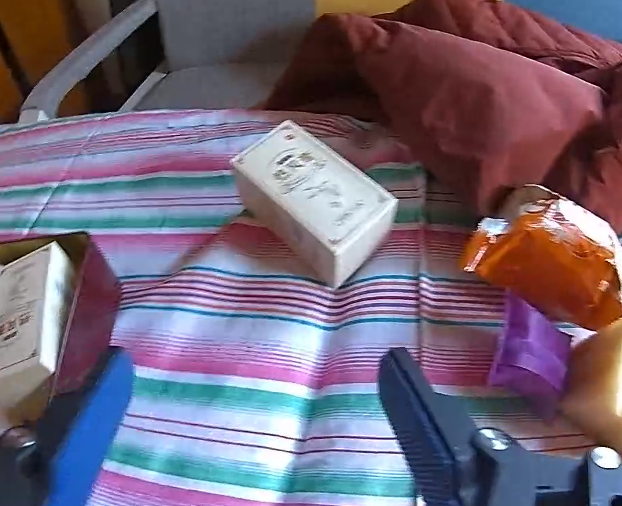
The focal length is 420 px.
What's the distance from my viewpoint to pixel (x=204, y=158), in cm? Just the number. 36.3
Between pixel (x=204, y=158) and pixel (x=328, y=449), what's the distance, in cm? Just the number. 26.7
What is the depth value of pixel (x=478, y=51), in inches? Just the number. 11.7
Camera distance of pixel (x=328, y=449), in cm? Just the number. 21.0
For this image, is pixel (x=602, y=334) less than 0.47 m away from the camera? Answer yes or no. yes
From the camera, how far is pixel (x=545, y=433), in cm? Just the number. 20.4
